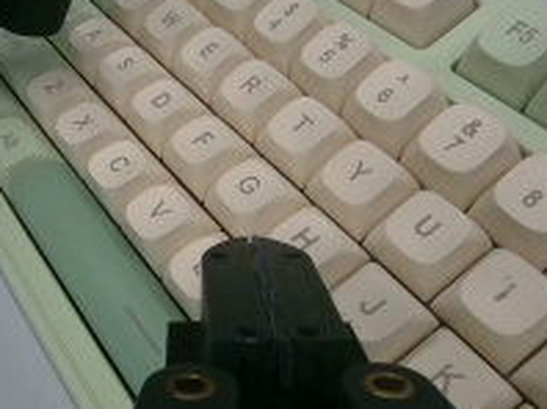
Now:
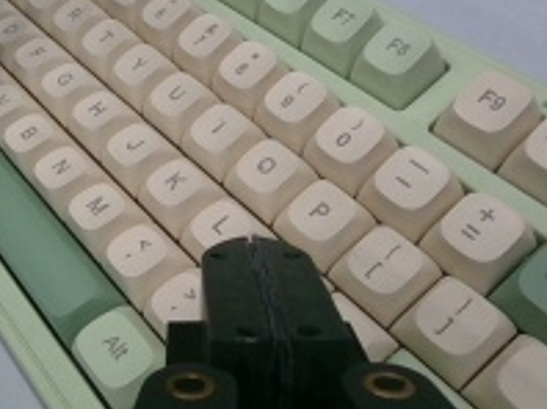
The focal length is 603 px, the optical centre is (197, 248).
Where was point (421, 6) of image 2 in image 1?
out of view
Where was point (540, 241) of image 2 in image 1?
out of view
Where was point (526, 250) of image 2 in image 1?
out of view
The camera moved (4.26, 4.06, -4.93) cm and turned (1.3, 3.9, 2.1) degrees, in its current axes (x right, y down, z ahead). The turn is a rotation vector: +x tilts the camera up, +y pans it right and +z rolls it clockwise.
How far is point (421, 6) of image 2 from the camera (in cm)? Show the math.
Same point in image 1: out of view, so can't triangulate
Depth ≈ 21.3 cm
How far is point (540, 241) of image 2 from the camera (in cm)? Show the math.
Same point in image 1: out of view, so can't triangulate
Depth ≈ 13.1 cm
